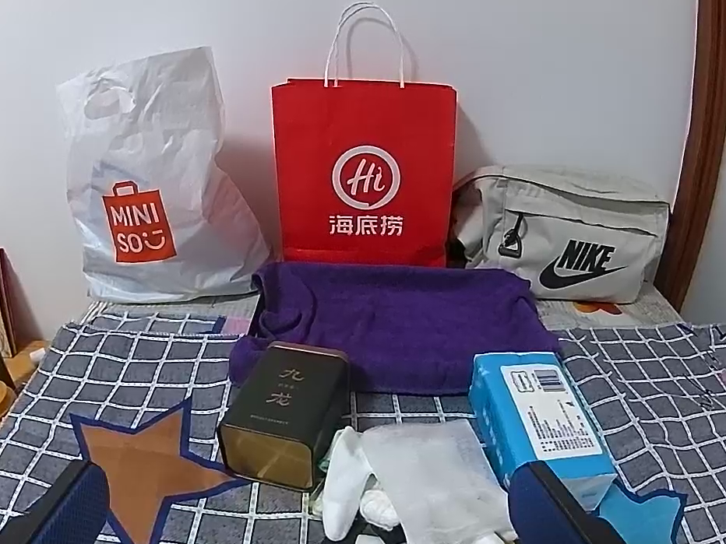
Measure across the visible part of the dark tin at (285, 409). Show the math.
True span ≈ 12.8 cm
Edges: (258, 481), (310, 348)
Span in the image = √((310 − 258)² + (481 − 348)²) = 143 px
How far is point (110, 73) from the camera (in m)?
0.439
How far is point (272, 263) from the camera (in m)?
0.638
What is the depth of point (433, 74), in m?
0.608
